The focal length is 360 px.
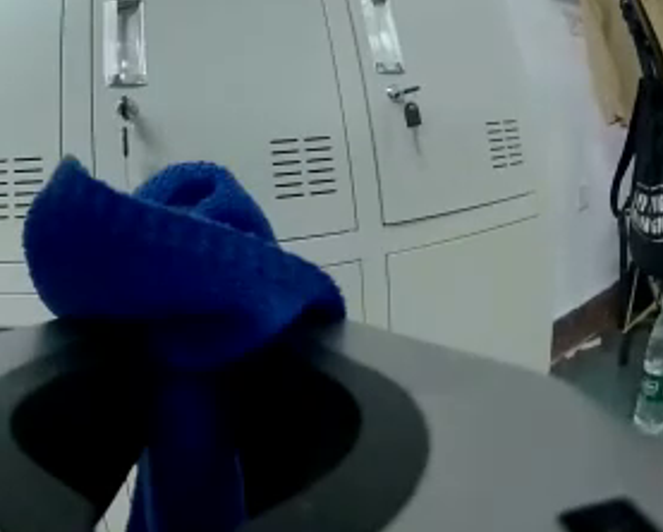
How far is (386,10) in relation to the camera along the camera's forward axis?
38.0 centimetres

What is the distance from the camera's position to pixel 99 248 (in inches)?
2.54

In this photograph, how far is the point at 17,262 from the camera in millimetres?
262

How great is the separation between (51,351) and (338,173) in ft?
1.141

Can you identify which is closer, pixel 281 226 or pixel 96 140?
pixel 96 140

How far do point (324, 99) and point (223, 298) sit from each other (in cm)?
34.1

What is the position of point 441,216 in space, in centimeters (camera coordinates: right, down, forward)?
(13.1, -5.3, 45.4)

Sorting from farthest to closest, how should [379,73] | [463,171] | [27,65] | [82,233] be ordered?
[463,171] > [379,73] > [27,65] > [82,233]

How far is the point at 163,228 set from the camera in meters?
0.067

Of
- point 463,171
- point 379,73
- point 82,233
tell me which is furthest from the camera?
point 463,171

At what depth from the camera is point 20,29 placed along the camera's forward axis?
8.19 inches

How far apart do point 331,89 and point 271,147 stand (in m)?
0.095

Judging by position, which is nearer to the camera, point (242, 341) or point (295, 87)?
point (242, 341)

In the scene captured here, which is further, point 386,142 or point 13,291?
point 386,142

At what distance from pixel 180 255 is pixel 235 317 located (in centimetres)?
1.8

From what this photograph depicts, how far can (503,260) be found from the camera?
1.682 ft

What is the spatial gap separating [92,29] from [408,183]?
1.259ft

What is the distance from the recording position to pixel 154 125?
29.3 cm

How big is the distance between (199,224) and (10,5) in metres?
0.388

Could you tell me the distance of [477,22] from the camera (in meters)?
0.451

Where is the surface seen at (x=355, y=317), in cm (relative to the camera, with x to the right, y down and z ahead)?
(2.6, 5.5, 42.2)

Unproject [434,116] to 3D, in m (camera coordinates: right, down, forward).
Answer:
(0.132, -0.169, 0.429)

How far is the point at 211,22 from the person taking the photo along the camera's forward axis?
11.65 inches
